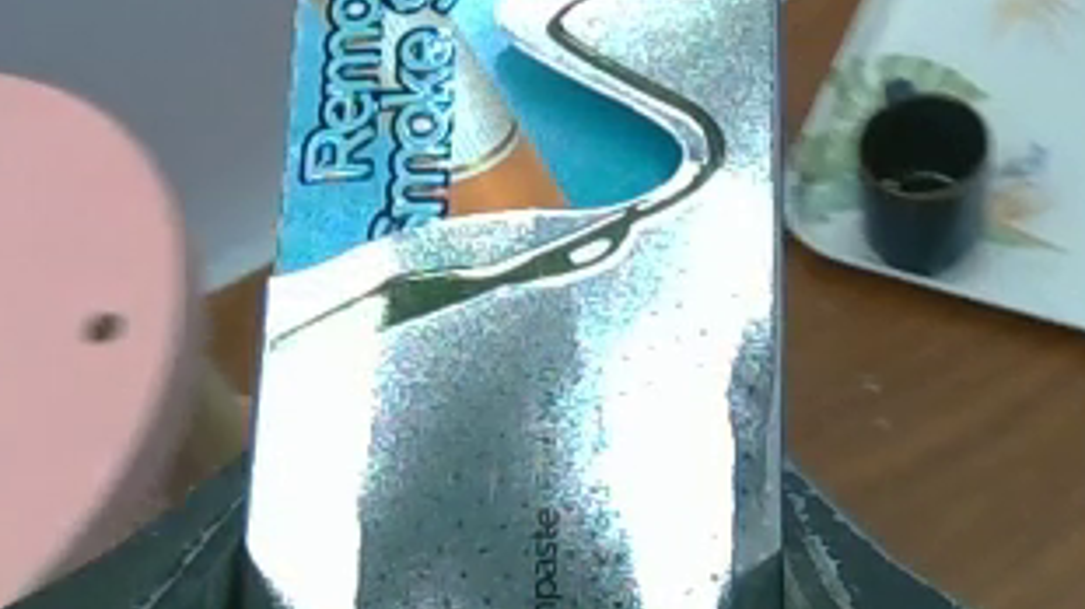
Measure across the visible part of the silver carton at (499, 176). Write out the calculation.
Real size: about 4.3 cm
Endpoints: (288, 176), (775, 176)
Size in the image = 775 - 288 = 487 px
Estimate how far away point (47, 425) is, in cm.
28.9
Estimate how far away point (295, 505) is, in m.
0.111
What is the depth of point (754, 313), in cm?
11.6
